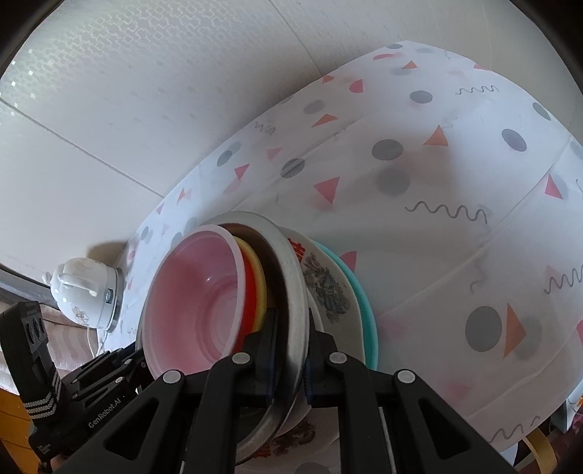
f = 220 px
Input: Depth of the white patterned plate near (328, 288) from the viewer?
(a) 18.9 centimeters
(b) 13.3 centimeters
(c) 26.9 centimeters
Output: (b)
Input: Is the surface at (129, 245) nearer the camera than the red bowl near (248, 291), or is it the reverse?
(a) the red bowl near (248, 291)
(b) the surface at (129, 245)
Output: (a)
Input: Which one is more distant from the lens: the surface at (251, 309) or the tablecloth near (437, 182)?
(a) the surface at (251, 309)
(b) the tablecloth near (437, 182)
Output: (b)
